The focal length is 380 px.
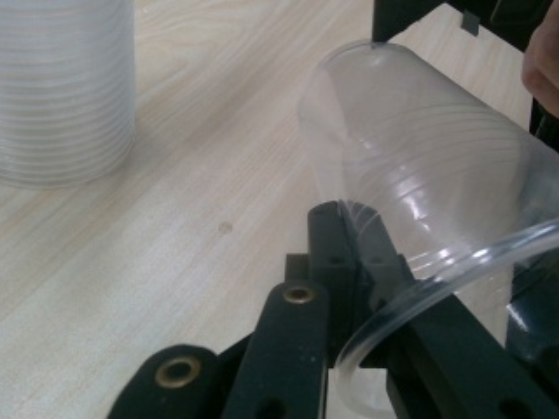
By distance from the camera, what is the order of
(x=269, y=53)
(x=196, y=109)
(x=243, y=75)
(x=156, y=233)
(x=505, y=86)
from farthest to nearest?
(x=505, y=86)
(x=269, y=53)
(x=243, y=75)
(x=196, y=109)
(x=156, y=233)

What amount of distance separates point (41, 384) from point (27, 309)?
2.7 cm

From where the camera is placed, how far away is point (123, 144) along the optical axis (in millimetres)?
176

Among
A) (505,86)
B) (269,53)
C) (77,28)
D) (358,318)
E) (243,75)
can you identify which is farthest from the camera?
(505,86)

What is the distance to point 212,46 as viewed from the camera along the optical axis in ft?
0.812

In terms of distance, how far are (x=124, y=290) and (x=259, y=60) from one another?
174 mm

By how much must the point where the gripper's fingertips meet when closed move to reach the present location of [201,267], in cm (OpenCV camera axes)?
(-5.0, 1.8, 5.3)

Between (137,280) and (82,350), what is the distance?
0.099ft

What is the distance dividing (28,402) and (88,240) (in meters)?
0.059

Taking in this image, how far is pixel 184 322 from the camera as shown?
151 mm

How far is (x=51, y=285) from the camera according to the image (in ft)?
0.475

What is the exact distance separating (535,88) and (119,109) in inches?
7.14

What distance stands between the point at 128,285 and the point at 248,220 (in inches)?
2.37

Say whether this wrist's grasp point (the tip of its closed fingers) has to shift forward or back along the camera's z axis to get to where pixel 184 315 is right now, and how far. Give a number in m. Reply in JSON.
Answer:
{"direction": "forward", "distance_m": 0.040}

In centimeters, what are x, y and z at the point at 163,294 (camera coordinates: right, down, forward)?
(-4.6, 3.4, 15.5)

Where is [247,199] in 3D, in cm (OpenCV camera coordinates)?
(-1.6, -0.5, 19.1)

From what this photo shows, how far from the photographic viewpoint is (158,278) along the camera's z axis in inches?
6.20

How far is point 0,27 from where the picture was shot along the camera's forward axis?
0.107 metres

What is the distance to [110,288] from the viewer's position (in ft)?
0.492

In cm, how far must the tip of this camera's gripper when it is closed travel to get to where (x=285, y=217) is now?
8.1

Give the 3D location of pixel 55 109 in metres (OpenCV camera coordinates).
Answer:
(-0.078, -0.035, 0.137)

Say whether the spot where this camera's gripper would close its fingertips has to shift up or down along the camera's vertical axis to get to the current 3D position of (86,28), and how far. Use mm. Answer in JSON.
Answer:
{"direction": "up", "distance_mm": 64}

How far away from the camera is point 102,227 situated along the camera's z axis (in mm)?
162

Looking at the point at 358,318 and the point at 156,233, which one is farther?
the point at 156,233

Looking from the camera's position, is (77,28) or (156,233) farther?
(156,233)

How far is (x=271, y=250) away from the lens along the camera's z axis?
0.180 m

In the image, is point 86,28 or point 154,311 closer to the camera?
point 86,28
